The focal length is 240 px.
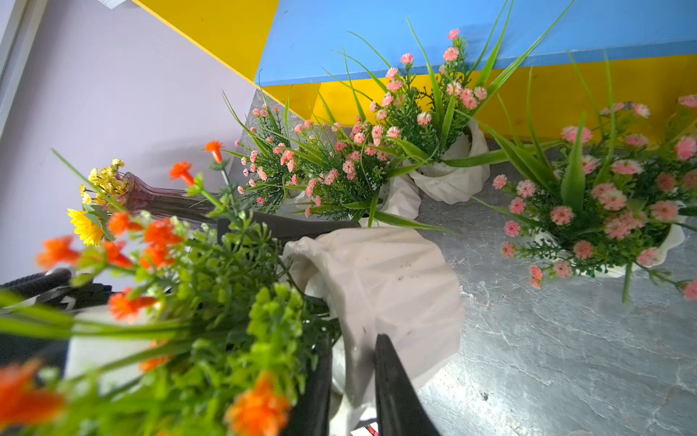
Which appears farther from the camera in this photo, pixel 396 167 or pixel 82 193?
pixel 82 193

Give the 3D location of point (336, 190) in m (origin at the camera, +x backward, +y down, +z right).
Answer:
(-0.246, -0.020, -0.014)

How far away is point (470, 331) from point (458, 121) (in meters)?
0.224

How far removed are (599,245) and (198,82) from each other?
0.794m

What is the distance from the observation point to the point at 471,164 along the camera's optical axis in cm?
22.6

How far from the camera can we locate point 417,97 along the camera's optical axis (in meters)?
0.205

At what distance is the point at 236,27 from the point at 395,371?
0.448m

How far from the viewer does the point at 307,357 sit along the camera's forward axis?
0.076m

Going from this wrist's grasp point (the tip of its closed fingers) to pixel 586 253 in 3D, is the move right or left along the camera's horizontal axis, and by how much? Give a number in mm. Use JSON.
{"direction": "right", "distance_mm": 141}

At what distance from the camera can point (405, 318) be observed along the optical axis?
11.7cm

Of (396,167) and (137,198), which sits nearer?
(396,167)

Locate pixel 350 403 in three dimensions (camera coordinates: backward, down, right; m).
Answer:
(-0.092, 0.067, 0.000)

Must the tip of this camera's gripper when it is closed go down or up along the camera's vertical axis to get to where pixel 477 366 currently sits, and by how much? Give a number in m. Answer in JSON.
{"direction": "down", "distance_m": 0.114}

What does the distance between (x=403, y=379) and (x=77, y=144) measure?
2.495ft

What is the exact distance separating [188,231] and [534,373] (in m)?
0.331

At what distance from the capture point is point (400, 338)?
0.367ft

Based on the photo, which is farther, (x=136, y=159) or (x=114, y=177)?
(x=136, y=159)

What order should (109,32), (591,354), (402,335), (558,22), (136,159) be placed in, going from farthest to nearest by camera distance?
(136,159)
(109,32)
(591,354)
(558,22)
(402,335)

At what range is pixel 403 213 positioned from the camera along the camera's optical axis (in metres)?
0.315

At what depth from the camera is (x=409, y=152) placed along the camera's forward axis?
0.624 ft

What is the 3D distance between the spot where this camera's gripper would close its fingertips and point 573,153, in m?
0.148

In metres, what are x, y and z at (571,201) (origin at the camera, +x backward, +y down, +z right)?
(-0.153, -0.006, 0.139)

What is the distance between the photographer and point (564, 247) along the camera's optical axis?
16.0cm

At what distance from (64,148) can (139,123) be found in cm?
13.8

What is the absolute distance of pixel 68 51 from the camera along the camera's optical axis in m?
0.466

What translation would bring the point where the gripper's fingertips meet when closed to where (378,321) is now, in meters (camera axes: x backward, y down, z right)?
(-0.011, -0.006, 0.012)

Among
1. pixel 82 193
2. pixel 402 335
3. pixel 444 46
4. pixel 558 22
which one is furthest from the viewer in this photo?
pixel 82 193
